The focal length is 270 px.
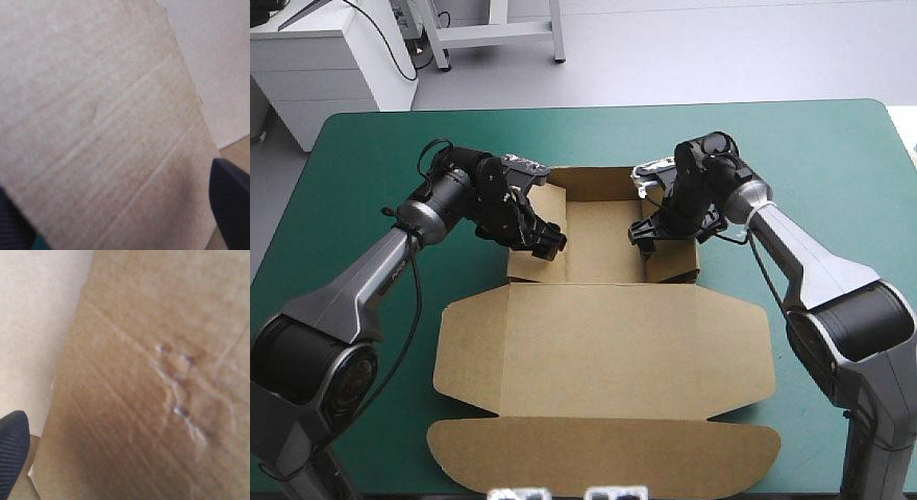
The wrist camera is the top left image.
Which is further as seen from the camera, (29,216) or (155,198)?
(155,198)

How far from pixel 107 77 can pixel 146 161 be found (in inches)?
1.54

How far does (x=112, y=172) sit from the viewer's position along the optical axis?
0.102 meters

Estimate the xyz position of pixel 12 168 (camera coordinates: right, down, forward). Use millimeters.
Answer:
(-31, 12, 77)

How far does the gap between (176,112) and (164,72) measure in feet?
0.067

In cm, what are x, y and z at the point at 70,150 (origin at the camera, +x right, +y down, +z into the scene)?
(-1.8, 0.8, 9.0)

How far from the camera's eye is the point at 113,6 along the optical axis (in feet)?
0.348

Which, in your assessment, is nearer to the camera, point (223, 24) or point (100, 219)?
point (100, 219)

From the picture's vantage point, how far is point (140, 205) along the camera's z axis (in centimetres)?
11.2

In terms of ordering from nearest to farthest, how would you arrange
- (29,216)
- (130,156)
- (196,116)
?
(29,216) < (130,156) < (196,116)

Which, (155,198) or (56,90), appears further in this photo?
(155,198)

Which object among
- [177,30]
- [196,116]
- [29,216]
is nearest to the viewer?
[29,216]

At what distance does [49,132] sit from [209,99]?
15.0cm

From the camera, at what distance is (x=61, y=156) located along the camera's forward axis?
8.7cm

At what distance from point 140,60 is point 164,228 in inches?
2.90

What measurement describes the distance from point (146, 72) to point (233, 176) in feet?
0.178

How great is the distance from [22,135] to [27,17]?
35 mm

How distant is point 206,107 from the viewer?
206 millimetres

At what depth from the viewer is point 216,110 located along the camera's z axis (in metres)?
0.207

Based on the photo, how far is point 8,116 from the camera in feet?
0.251

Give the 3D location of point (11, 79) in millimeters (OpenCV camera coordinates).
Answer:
(-32, -13, 77)

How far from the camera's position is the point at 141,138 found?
0.114 meters

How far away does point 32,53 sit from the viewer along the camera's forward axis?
0.081 m
